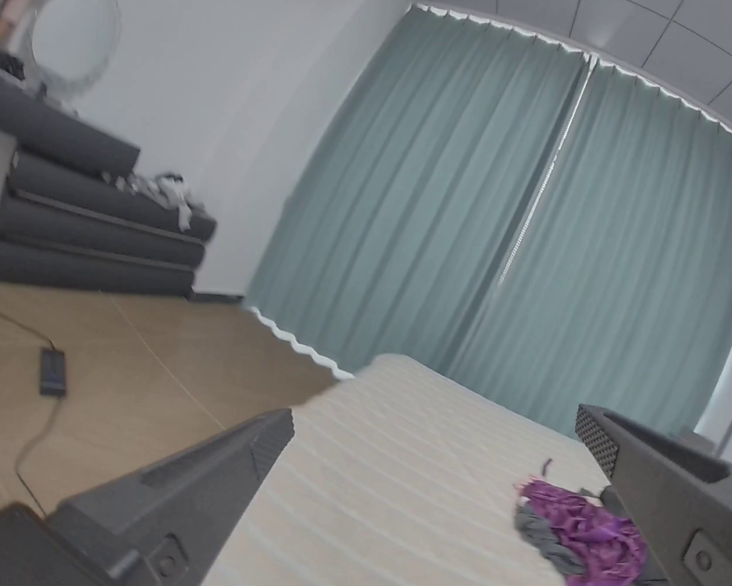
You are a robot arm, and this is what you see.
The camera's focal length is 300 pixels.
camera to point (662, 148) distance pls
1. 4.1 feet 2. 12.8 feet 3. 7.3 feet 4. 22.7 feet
1
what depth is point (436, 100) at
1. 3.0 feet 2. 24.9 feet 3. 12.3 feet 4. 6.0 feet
4
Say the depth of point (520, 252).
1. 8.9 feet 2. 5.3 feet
2
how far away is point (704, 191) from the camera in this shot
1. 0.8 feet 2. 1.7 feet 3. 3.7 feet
3
